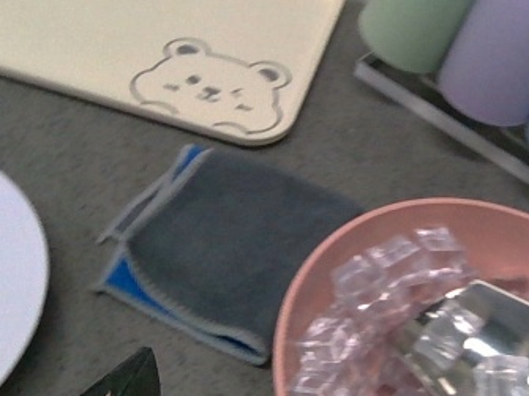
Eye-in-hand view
Input: To back away from the purple cup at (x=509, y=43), should the gripper move toward the right or left side of the image?
A. right
B. left
Output: B
Input: Should a stitched panorama frame go on the right or left edge to reveal more space on the side of the gripper opposite the purple cup?
A. left
B. right
Output: A
